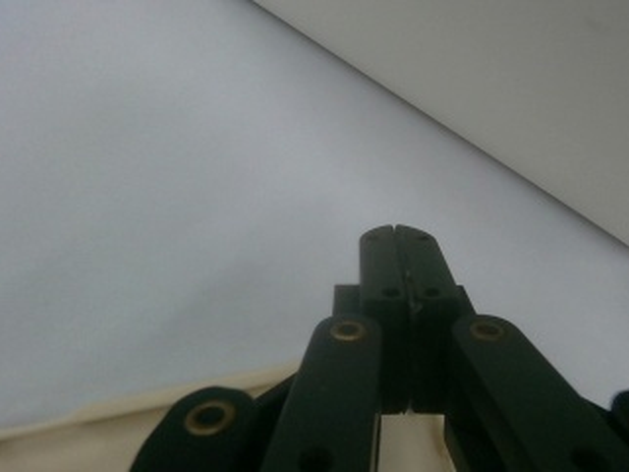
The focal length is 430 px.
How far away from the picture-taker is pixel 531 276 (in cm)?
15.3

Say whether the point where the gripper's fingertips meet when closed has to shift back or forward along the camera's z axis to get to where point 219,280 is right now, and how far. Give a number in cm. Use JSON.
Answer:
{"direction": "forward", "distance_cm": 2.2}

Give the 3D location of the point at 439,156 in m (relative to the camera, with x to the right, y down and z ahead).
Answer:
(0.052, -0.033, 0.174)

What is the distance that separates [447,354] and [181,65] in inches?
6.13

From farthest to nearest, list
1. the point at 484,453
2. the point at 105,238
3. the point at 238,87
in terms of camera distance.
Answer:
the point at 238,87 > the point at 105,238 > the point at 484,453

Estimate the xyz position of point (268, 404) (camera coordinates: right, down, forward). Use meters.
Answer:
(-0.007, 0.024, 0.063)

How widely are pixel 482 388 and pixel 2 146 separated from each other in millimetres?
159

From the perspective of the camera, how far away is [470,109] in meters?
0.161

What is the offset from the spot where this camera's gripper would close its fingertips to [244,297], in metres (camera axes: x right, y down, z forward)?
(-0.041, 0.011, 0.020)

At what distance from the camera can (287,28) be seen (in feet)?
0.646

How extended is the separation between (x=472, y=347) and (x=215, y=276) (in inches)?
3.53

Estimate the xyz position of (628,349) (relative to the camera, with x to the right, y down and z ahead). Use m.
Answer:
(0.114, 0.041, 0.145)

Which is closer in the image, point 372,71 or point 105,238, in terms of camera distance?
point 105,238

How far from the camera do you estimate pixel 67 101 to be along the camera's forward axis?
0.158 metres

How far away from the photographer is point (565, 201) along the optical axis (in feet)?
0.543

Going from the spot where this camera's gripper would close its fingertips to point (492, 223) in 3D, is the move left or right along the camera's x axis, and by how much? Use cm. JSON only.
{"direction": "right", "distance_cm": 5.0}

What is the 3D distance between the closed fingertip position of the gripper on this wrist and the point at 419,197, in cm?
5.9

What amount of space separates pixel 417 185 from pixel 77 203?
0.385ft

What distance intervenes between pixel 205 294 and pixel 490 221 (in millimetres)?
109

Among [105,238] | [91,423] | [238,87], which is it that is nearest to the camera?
[91,423]

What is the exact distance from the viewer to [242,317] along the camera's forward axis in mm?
129

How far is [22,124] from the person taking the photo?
15.0 cm

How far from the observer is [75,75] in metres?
0.164

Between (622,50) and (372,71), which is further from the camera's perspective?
(372,71)

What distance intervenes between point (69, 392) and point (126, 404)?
0.017 m

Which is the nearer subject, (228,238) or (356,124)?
(228,238)

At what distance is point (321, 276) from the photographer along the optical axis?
14.0 centimetres
